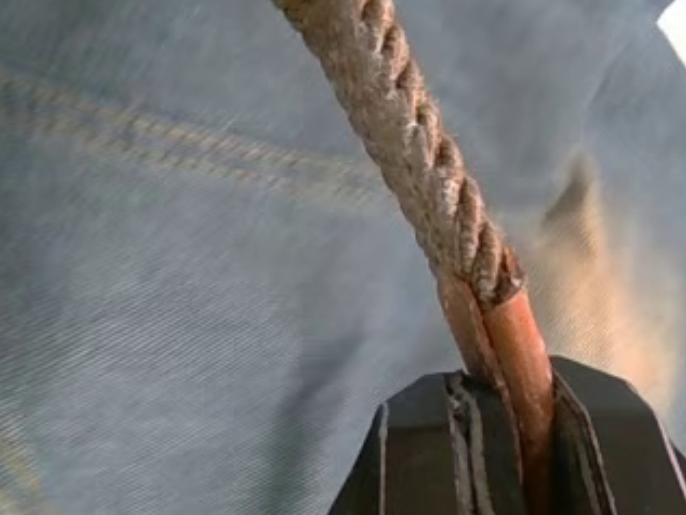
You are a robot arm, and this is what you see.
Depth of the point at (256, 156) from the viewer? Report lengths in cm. 23.1
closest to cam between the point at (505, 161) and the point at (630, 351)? point at (505, 161)
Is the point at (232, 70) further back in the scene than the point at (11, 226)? yes
